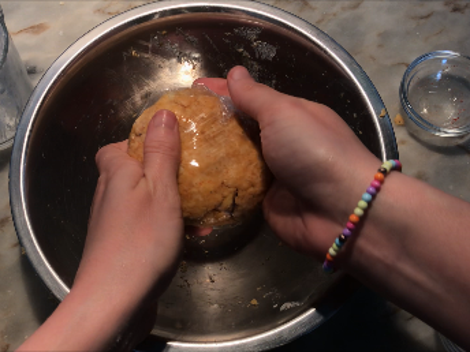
depth to the rainbow beaded bracelet:
0.333 m
distance from the rainbow beaded bracelet at (360,212) to the ball of dough at (209,158):
0.105 m
the rainbow beaded bracelet actual length:
0.073 m
longest extent of the ball of dough:
0.099 m
